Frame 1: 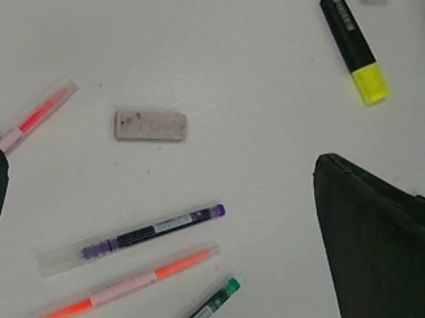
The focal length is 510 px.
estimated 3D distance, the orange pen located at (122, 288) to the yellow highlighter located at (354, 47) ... 284 mm
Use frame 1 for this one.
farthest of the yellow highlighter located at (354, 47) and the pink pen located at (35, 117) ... The yellow highlighter
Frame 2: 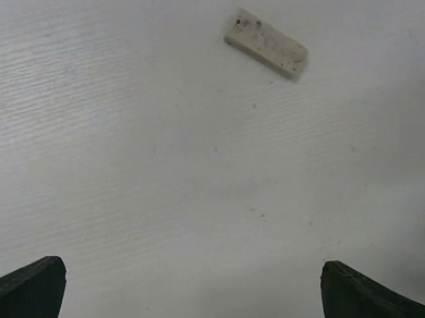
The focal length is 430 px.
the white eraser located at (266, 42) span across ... 23 mm
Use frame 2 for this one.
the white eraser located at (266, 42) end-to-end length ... 56 mm
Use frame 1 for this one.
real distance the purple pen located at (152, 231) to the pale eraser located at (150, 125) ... 76 mm
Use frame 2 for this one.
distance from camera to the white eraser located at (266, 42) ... 274 mm
